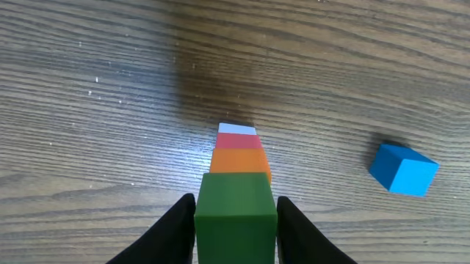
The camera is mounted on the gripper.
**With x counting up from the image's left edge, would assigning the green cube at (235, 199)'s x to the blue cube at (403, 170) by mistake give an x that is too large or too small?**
too small

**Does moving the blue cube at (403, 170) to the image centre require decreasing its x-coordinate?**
yes

